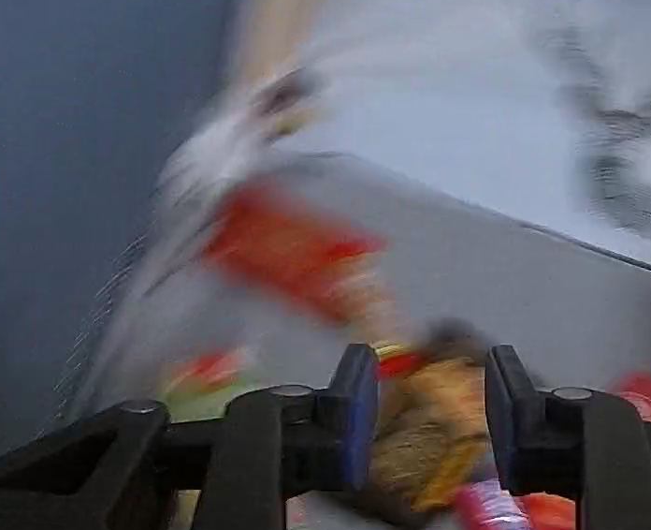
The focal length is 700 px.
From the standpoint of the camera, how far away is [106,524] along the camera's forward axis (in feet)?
0.23

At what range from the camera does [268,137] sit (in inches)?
16.37

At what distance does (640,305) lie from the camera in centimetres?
37.4

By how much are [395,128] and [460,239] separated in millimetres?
97

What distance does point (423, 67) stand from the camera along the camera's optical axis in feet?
1.54

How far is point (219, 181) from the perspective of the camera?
1.247 ft

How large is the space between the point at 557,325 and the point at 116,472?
31.3cm

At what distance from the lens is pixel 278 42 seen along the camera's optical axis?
16.35 inches

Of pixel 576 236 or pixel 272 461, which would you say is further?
pixel 576 236

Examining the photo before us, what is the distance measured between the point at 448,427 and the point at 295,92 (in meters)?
0.26

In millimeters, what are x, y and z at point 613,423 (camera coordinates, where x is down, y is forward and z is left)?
(23, 90, -39)

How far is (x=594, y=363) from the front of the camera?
0.34m

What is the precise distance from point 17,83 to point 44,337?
84 mm

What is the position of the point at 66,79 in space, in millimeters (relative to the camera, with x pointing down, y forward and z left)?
(-60, 220, 90)

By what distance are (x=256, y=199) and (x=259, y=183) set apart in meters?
0.01

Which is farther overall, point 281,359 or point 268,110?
point 268,110

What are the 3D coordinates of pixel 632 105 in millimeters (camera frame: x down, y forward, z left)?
(-117, 468, -226)

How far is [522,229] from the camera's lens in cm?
39.7

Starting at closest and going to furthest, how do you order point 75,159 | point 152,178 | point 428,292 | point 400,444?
point 75,159 → point 400,444 → point 152,178 → point 428,292

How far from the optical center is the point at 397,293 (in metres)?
0.35

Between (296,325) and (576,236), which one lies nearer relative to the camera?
(296,325)

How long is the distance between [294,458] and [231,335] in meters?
0.23

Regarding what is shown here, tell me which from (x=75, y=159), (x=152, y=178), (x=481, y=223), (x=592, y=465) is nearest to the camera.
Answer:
(x=592, y=465)
